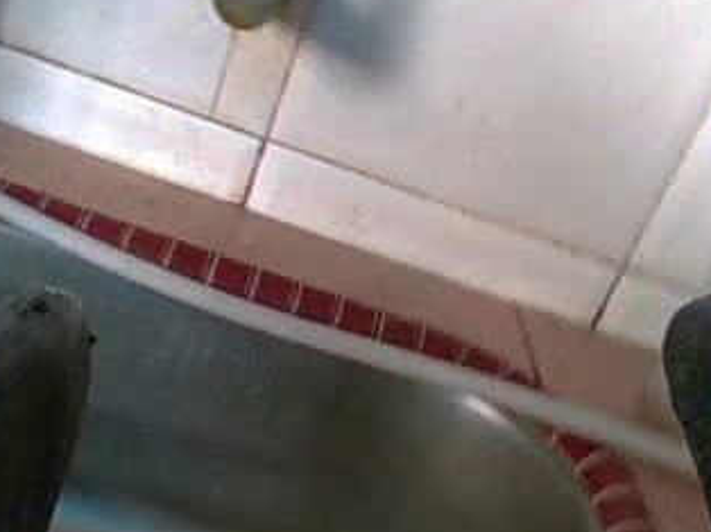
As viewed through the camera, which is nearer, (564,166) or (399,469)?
(399,469)

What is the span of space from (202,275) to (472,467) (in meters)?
0.138

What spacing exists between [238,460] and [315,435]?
0.126 ft

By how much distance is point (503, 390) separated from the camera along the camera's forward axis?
0.375 metres

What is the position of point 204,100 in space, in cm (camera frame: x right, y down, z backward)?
(-7.4, -8.0, -43.4)

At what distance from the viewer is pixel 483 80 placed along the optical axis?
431mm

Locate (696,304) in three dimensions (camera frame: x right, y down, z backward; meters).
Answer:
(0.037, 0.004, -0.102)

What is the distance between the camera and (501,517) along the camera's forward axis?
36.9cm

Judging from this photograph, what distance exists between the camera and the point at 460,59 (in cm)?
42.7

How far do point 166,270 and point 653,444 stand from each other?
209 millimetres

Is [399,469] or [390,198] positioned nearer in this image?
[399,469]

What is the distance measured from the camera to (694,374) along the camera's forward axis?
3.90 inches

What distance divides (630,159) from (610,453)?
15.1cm

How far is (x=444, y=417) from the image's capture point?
381 mm

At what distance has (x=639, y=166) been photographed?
17.61 inches

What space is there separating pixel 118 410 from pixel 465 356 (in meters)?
0.154

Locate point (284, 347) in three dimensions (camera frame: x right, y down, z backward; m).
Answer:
(-0.031, 0.034, -0.379)

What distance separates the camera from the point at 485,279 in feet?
1.537

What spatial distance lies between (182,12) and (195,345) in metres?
0.157

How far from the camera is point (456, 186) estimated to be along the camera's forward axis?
0.451 metres
